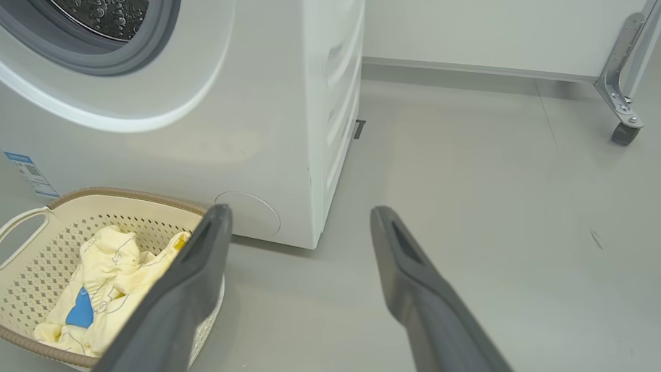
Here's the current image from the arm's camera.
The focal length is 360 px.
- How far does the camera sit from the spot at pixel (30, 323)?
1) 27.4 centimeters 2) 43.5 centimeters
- 2
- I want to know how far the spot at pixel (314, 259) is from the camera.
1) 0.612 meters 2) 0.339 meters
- 1
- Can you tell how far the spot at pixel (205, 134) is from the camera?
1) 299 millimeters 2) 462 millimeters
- 2
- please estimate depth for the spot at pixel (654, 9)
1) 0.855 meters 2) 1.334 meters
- 1
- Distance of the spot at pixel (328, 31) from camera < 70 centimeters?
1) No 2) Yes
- 2
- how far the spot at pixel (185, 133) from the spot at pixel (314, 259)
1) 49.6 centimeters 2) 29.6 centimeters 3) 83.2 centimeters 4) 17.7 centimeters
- 2
